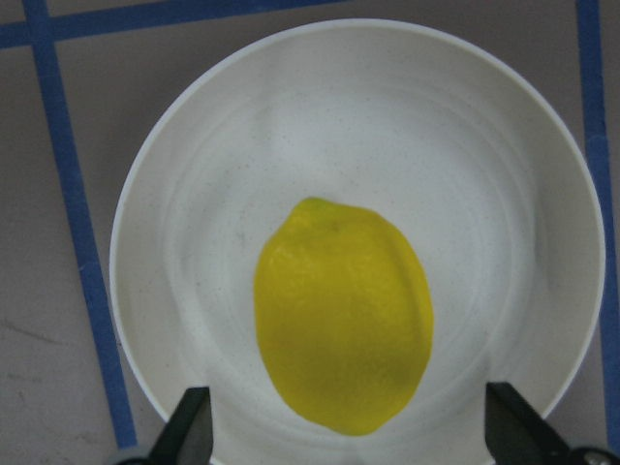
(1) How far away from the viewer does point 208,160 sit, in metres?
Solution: 0.19 m
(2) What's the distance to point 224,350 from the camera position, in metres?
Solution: 0.20 m
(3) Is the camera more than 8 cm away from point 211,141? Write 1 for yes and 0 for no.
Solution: 1
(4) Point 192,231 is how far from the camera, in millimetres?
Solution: 195 mm
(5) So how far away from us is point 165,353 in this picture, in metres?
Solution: 0.19 m
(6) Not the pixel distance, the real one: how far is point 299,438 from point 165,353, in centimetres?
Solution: 7 cm
